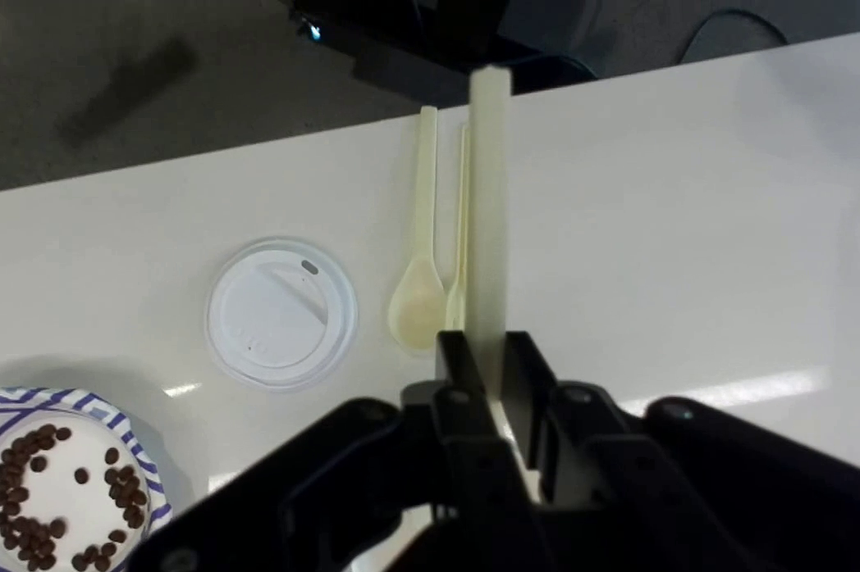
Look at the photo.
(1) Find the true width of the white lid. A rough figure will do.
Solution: 86 millimeters, roughly.
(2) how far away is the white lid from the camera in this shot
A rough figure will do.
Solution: About 348 millimeters from the camera.
